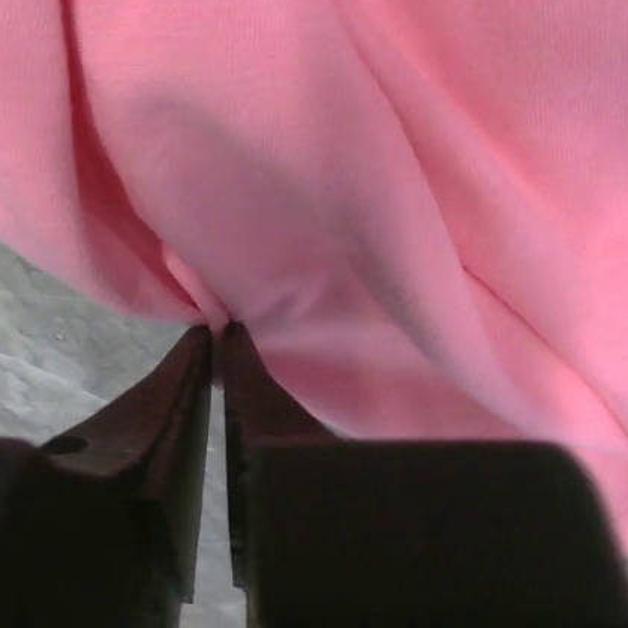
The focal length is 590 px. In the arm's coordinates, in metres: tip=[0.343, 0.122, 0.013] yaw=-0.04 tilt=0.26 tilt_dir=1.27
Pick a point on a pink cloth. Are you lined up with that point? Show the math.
Pink cloth: pixel (397, 140)
Going straight down, the gripper lands at: (217, 338)
Error right in the picture ≈ 0.033 m
Error up in the picture ≈ 0.060 m
Picture right, in the arm's axes = (cos(yaw), sin(yaw)) = (cos(-0.04), sin(-0.04)) = (0.999, -0.040)
Picture up, in the arm's axes = (-sin(yaw), cos(yaw)) = (0.040, 0.999)
Move = error right × picture right + error up × picture up = 0.033 × (0.999, -0.040) + 0.060 × (0.040, 0.999) = (0.035, 0.059) m
Goal = tip + move = (0.343, 0.122) + (0.035, 0.059) = (0.378, 0.181) m
Distance to move = √(0.035² + 0.059²) = 0.069 m
Lined up (within 0.02 m)? 0.069 ≥ 0.02, so no
